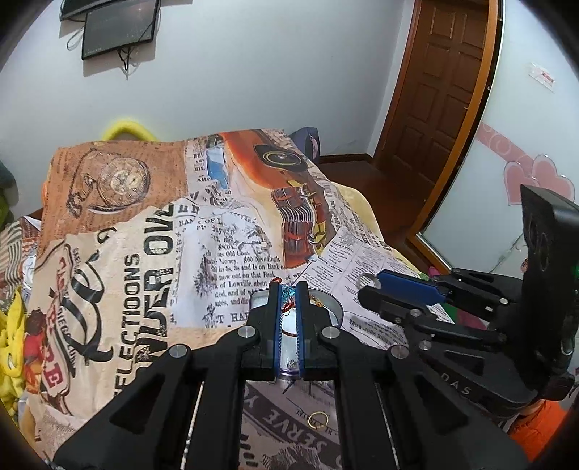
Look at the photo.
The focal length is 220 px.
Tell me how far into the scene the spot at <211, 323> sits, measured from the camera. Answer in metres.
Somewhere near 0.221m.

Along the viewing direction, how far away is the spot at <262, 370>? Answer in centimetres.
6.7cm, roughly.

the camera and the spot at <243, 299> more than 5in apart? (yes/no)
Yes.

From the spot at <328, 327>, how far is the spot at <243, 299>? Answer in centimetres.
It's about 18.5cm.

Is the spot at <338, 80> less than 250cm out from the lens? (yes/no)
Yes.

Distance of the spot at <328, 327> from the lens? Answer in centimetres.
I'd say 8.4cm.

